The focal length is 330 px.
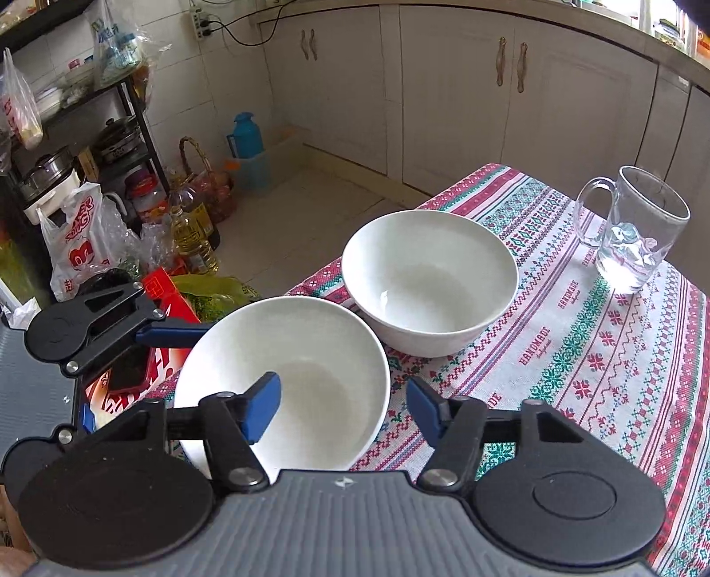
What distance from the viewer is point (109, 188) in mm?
1029

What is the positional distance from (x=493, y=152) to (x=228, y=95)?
1.215m

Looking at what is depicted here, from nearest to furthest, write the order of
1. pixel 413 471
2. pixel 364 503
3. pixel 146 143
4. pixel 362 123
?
pixel 364 503
pixel 413 471
pixel 146 143
pixel 362 123

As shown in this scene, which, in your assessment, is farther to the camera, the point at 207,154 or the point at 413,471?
the point at 207,154

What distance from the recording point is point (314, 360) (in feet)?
0.627

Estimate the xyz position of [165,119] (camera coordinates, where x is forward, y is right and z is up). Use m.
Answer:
(1.154, -0.796, 0.830)

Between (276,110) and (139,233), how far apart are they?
937 mm

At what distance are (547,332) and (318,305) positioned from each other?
0.557 feet

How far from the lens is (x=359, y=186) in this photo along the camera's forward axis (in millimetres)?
1395

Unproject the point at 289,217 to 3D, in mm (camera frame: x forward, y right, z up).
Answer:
(1296, -218, 353)

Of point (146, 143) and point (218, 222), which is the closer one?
point (146, 143)

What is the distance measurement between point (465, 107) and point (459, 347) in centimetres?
89.5

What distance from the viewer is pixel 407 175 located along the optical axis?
45.39 inches

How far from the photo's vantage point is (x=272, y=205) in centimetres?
136.7

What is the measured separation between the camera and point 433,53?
0.734 metres

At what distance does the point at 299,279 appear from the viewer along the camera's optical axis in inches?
42.26

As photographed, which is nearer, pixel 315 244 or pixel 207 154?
pixel 315 244

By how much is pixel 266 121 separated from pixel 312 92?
37.1 centimetres

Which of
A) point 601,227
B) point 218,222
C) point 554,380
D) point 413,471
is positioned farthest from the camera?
point 218,222

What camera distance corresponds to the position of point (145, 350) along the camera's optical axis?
39.1 centimetres

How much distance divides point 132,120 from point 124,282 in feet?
2.372

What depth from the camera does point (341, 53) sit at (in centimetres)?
96.7

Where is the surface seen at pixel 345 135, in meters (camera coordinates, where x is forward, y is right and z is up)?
(1.264, 0.010, 0.710)
